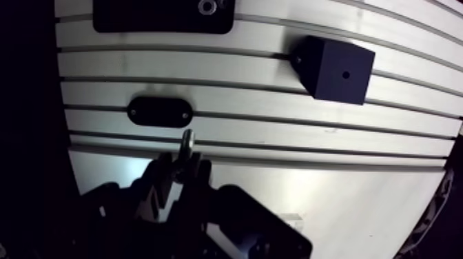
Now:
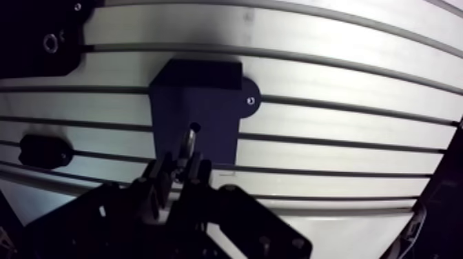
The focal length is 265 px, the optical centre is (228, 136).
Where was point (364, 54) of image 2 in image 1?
[417, 44]
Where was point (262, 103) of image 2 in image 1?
hidden
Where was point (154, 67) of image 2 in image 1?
[294, 40]
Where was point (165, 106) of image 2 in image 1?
[330, 58]
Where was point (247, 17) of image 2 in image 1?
[359, 14]
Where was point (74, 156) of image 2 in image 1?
[194, 117]
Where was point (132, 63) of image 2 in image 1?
[277, 34]
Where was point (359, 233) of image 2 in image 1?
[409, 188]
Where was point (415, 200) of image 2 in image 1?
[445, 160]
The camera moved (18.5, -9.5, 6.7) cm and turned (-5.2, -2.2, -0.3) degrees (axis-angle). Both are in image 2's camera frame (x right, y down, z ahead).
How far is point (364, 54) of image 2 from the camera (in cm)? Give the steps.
Match in image 1: (417, 44)
Lens distortion: too large to triangulate
Depth by eye: about 24.4 cm
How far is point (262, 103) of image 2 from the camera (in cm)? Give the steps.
Match in image 1: hidden, so can't triangulate
Depth by eye: about 28.4 cm
